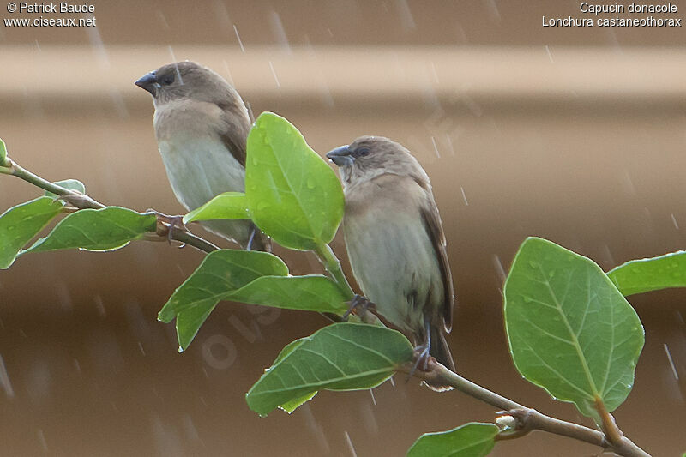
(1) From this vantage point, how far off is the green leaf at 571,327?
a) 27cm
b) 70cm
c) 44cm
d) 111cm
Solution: c
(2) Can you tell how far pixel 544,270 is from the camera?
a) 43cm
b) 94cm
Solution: a
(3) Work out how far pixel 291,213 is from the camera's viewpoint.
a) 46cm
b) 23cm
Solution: a
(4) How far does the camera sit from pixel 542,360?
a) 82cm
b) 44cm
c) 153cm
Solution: b
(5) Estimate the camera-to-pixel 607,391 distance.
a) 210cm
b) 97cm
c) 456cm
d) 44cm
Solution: d
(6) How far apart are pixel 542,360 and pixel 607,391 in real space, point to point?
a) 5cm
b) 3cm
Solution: b
